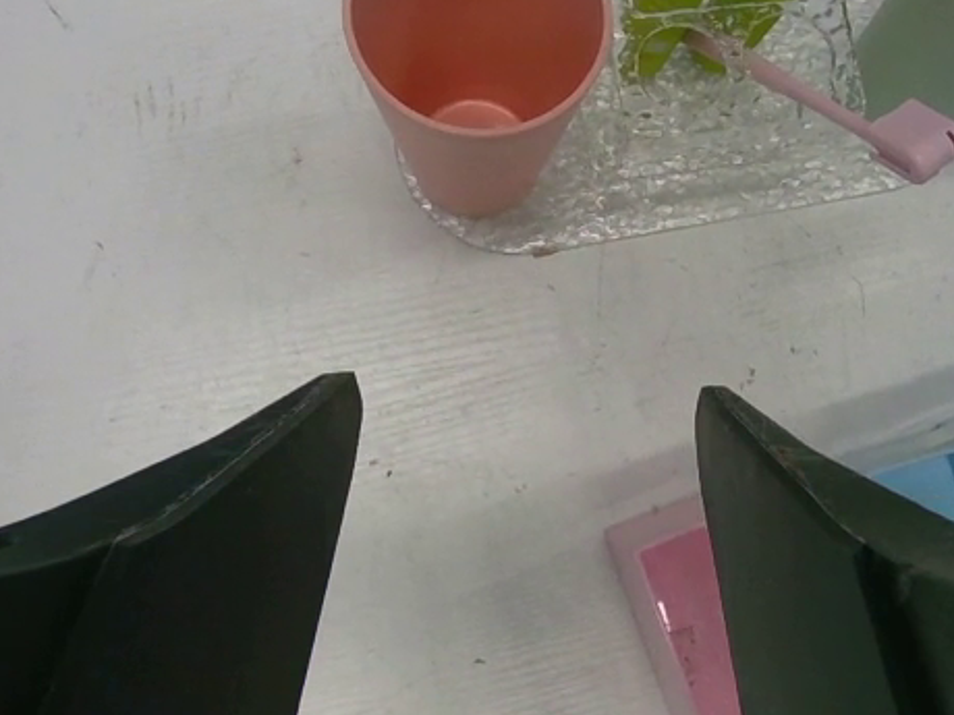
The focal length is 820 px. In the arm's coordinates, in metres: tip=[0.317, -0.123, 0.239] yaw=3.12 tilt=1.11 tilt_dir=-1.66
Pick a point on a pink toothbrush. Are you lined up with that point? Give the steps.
Pink toothbrush: at (913, 139)
Spot straight below the gripper: (485, 450)
Error right in the image: about 0.135 m
Error up in the image: about 0.098 m
Image right, in the arm's axes = (cos(yaw), sin(yaw)) = (cos(3.12), sin(3.12)) = (-1.000, 0.022)
Image up, in the arm's axes = (-sin(yaw), cos(yaw)) = (-0.022, -1.000)
Move = error right * image right + error up * image up = 0.135 * (-1.000, 0.022) + 0.098 * (-0.022, -1.000) = (-0.137, -0.095) m
Target = tip + move = (0.317, -0.123) + (-0.137, -0.095) = (0.180, -0.218) m
Length of the move = sqrt((-0.137)^2 + (-0.095)^2) = 0.167 m
Lined up (within 0.02 m)? 0.167 >= 0.02, so no
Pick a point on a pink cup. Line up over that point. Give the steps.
Pink cup: at (475, 1)
Spot straight below the gripper: (485, 450)
Error right in the image: about -0.011 m
Error up in the image: about 0.171 m
Image right, in the arm's axes = (cos(yaw), sin(yaw)) = (cos(3.12), sin(3.12)) = (-1.000, 0.022)
Image up, in the arm's axes = (-sin(yaw), cos(yaw)) = (-0.022, -1.000)
Move = error right * image right + error up * image up = -0.011 * (-1.000, 0.022) + 0.171 * (-0.022, -1.000) = (0.007, -0.171) m
Target = tip + move = (0.317, -0.123) + (0.007, -0.171) = (0.324, -0.294) m
Length of the move = sqrt(0.007^2 + (-0.171)^2) = 0.171 m
Lined up before moving (within 0.02 m)? 0.171 >= 0.02, so no
